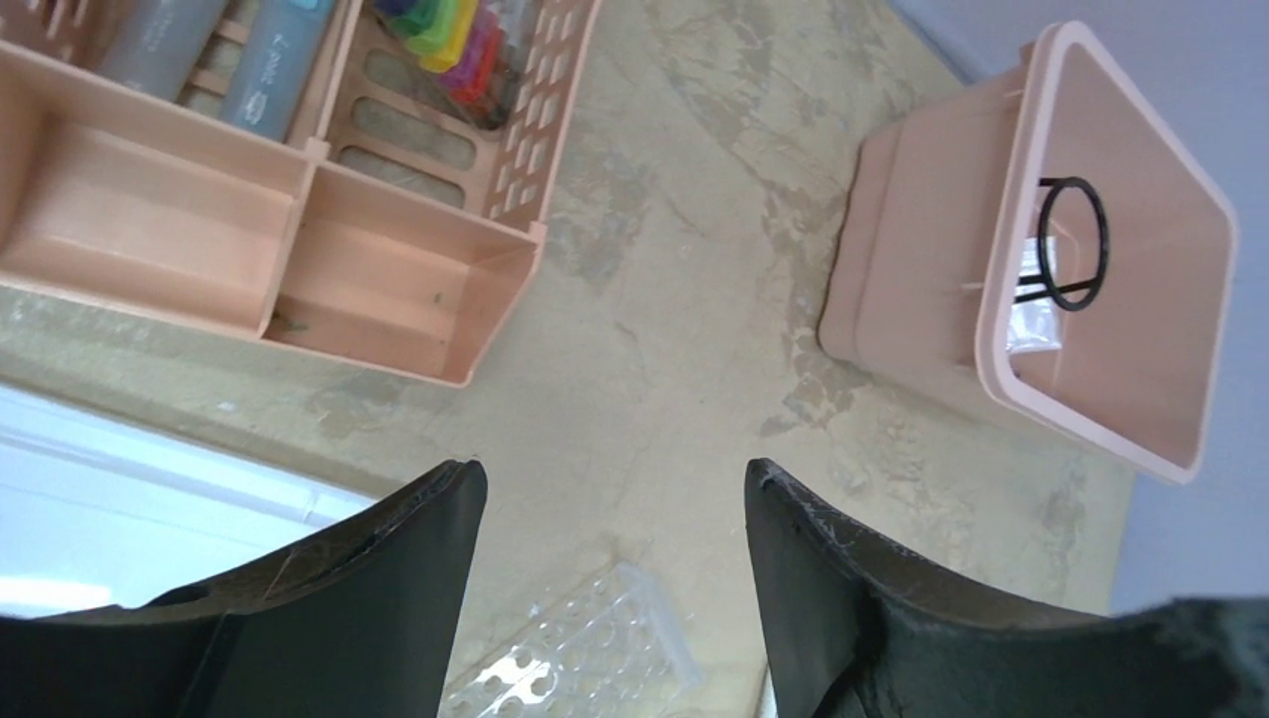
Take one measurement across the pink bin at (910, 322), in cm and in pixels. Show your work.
True span ≈ 29.5 cm
Edges: (859, 163), (1228, 287)
Span in the image = sqrt((1228 - 859)^2 + (287 - 163)^2) = 389 px
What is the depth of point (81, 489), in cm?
24.3
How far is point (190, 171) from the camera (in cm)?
23.9
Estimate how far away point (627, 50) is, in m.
0.365
